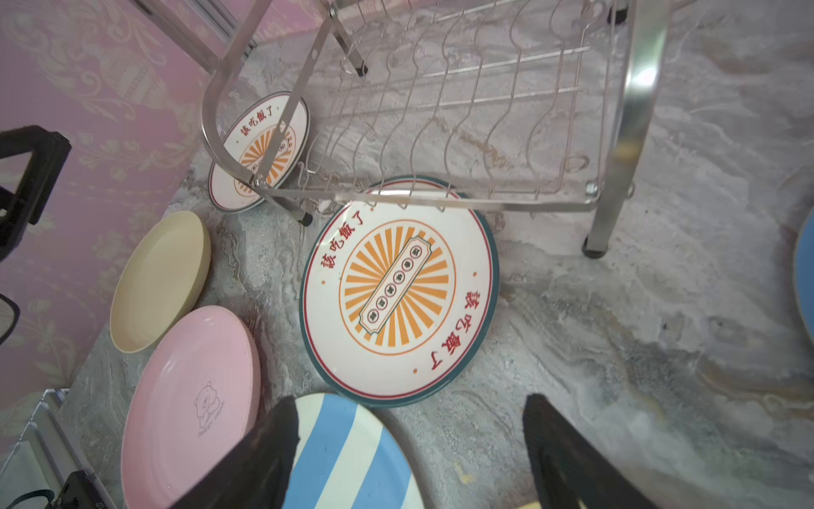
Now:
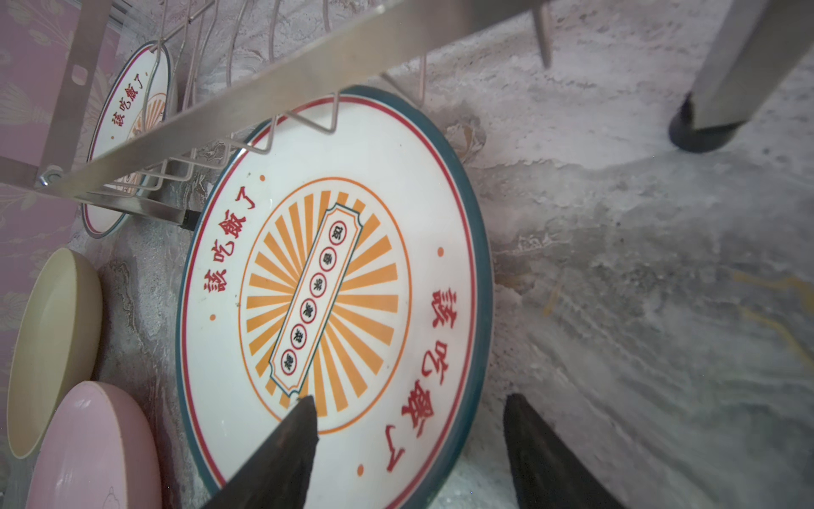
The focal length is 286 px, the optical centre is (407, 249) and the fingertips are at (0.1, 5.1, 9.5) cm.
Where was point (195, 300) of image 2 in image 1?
[314, 269]
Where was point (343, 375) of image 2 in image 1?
[408, 326]
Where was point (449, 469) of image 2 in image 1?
[464, 367]
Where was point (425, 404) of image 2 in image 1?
[455, 341]
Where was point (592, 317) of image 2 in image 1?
[537, 317]
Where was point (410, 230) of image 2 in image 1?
[459, 260]
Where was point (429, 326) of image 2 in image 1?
[463, 307]
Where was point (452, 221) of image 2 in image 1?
[483, 260]
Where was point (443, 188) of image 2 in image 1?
[481, 244]
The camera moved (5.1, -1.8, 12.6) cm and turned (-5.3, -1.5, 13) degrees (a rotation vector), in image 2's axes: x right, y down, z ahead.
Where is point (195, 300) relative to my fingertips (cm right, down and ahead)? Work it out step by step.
Match in image 1: (314, 269)
Lens distortion: small
Corrected for the turn = (314, 269) rotated by (5.3, 1.5, -13) degrees = (326, 262)
Disparity in x = 326 - 195 = 131 px
Pixels from centre = 326 - 407 = -81 px
Depth = (focal length * move right - pixels from centre * move ahead) / disparity = (286 * 5.1 - (-81) * 12.6) / 131 = (1458.6 - (-1020.6)) / 131 = 2479.2 / 131 = 18.9 cm
Right of the camera ~ -14.1 cm
Down from the camera ~ 3.1 cm
From the fingertips = (right, down, depth) - fingertips = (-14.1, 3.1, 18.9) - (0.1, 5.1, 9.5) = (-14.2, -2.0, 9.4) cm
Between the fingers? no
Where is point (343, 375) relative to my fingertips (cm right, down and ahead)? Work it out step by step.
Match in image 1: (408, 326)
Lens distortion: small
Corrected for the turn = (408, 326) rotated by (5.3, 1.5, -13) degrees = (429, 296)
Disparity in x = 429 - 343 = 86 px
Pixels from centre = 429 - 407 = 22 px
Depth = (focal length * move right - pixels from centre * move ahead) / disparity = (286 * 5.1 - 22 * 12.6) / 86 = (1458.6 - 277.2) / 86 = 1181.4 / 86 = 13.7 cm
Right of the camera ~ -3.1 cm
Down from the camera ~ 5.6 cm
From the fingertips = (right, down, depth) - fingertips = (-3.1, 5.6, 13.7) - (0.1, 5.1, 9.5) = (-3.2, 0.5, 4.2) cm
Between the fingers? no
